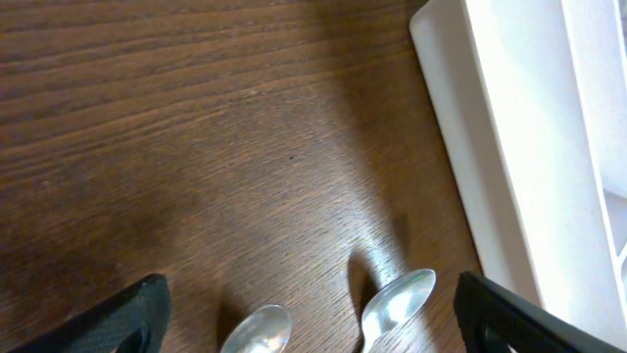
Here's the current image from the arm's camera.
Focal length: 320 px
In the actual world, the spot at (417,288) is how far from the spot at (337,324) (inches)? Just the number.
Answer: 1.6
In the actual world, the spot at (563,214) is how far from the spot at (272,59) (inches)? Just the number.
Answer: 8.3
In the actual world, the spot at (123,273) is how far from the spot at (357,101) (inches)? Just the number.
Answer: 4.7
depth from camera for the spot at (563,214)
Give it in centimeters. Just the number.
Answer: 20.8
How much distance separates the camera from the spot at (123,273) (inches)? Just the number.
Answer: 4.1
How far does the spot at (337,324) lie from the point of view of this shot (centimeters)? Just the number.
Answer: 14.8
